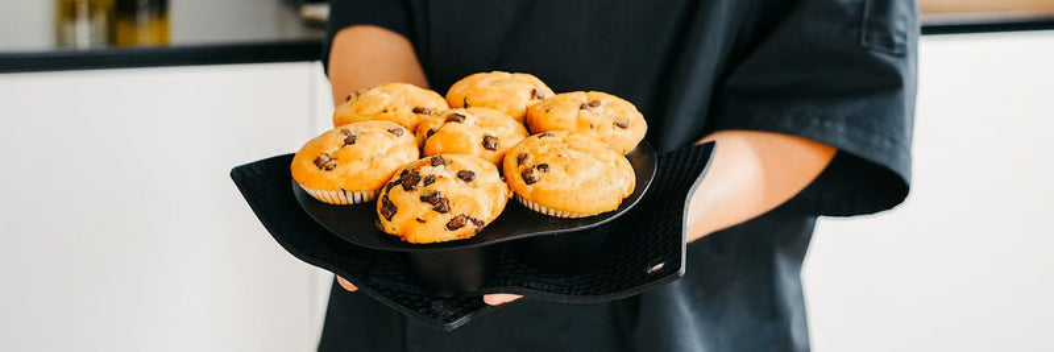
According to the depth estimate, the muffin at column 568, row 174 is 75.8 cm from the camera.
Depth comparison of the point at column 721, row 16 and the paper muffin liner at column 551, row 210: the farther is the point at column 721, row 16.
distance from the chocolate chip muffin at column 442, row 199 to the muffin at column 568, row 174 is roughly 8.0 cm
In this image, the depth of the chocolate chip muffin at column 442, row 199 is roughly 72.9 cm.
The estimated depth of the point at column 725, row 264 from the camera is 95.1 cm.
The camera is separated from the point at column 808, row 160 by 87.7 cm.
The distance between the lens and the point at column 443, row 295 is 73.6 cm.
